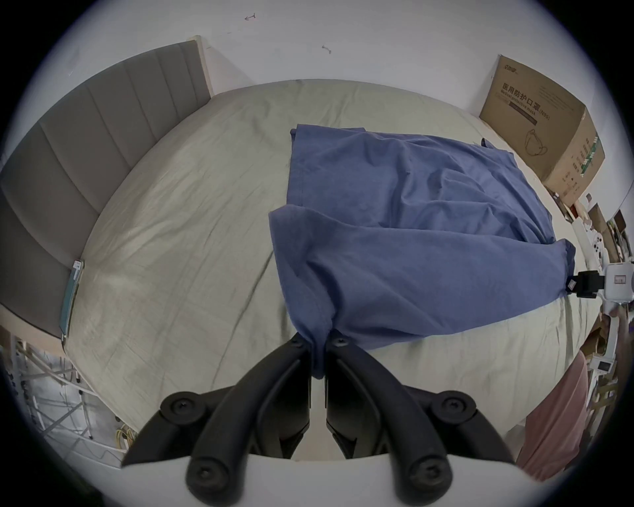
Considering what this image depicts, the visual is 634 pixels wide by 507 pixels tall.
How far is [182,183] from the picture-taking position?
0.245 meters

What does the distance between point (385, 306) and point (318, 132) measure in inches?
11.57

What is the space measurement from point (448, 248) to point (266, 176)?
242 millimetres

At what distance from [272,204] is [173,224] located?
142mm

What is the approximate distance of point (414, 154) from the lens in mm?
253

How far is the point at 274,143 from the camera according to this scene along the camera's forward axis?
285 mm

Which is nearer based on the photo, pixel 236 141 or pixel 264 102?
pixel 236 141

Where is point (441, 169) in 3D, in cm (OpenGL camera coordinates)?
(20.0, 13.8, -23.9)

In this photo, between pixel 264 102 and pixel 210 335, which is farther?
pixel 264 102

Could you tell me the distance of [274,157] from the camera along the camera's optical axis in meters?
0.261

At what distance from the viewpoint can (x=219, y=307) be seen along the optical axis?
15.2 cm

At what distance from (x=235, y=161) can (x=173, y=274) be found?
19.8 centimetres

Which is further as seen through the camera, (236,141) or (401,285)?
(236,141)

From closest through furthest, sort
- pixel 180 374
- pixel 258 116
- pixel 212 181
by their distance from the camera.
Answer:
pixel 180 374 < pixel 212 181 < pixel 258 116

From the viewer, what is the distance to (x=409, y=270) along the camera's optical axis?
160 mm

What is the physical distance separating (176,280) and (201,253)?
0.139 feet

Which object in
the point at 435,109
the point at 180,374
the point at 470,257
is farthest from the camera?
the point at 435,109

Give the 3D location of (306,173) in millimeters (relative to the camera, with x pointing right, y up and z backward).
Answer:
(-14, 108, -236)

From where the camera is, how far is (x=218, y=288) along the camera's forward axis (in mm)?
161

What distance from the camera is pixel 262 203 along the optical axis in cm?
21.2

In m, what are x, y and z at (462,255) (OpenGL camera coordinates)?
(0.158, -0.002, -0.165)

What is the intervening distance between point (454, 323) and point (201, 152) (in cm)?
47.1

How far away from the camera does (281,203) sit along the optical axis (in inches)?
8.32
